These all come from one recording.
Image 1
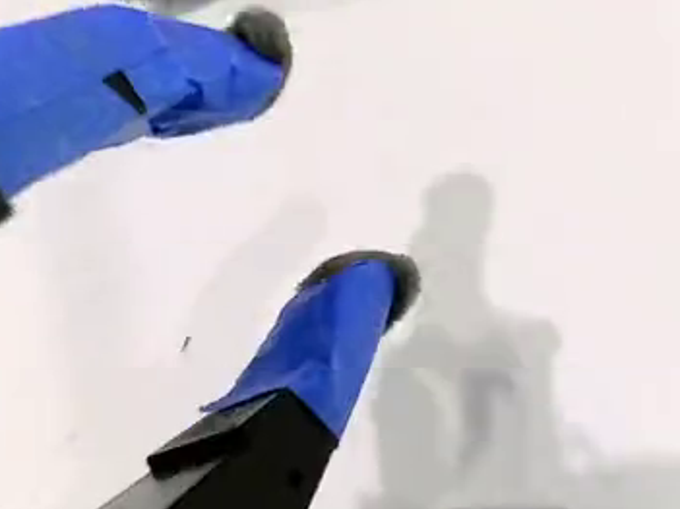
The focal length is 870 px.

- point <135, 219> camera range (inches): 11.5
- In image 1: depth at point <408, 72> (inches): 8.7
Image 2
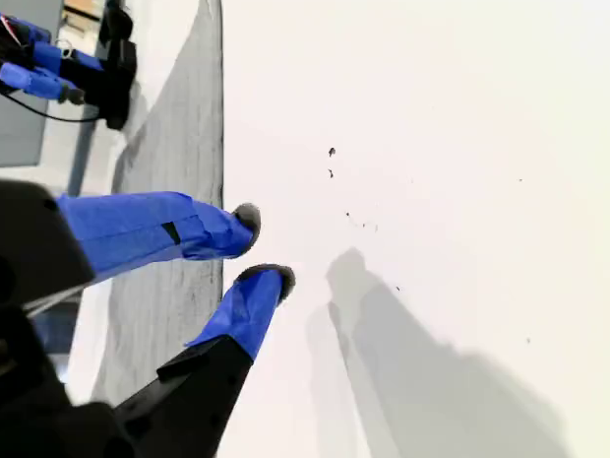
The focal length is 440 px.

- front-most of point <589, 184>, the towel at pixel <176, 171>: point <589, 184>
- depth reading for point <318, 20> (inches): 7.4
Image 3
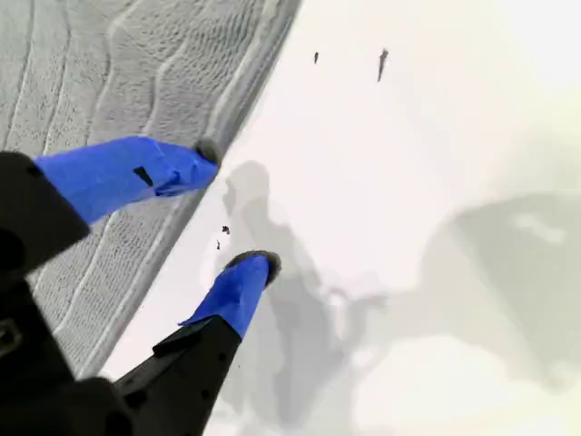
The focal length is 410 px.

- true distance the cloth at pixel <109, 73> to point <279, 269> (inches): 4.8
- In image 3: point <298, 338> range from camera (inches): 6.8
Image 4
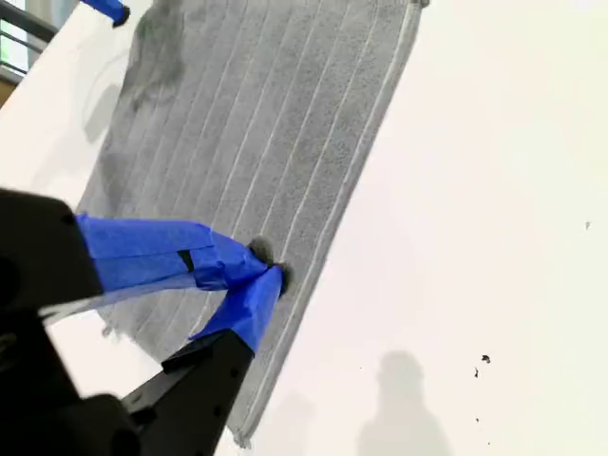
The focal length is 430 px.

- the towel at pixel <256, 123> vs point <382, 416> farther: towel at pixel <256, 123>
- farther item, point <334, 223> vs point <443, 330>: point <334, 223>
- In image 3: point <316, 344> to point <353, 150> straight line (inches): 3.2
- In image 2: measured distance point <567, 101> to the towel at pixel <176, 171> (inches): 11.8
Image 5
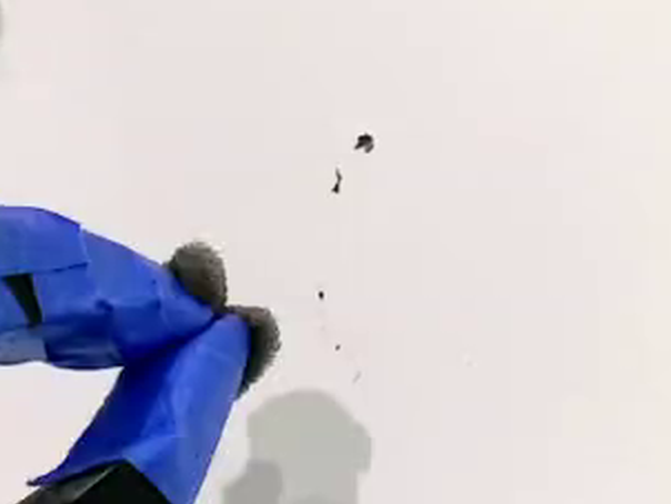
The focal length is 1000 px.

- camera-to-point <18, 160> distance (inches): 8.8
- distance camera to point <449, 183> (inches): 6.3
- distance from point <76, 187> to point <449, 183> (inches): 3.5
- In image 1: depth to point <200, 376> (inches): 11.0
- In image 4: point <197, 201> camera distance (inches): 14.3
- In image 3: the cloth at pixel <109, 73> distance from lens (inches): 7.6
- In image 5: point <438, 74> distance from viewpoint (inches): 6.6
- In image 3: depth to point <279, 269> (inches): 6.7
